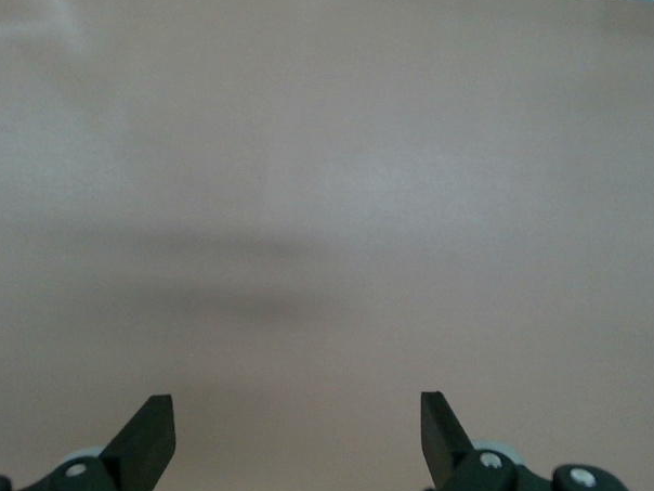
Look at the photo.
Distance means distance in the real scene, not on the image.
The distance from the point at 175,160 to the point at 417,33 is 38.1 cm.
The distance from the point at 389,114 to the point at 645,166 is 36.2 cm.
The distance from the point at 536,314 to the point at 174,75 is 61.6 cm.
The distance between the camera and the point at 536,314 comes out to 59.8 cm.
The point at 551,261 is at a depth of 59.0 cm.
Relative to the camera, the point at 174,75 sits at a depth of 58.6 cm.
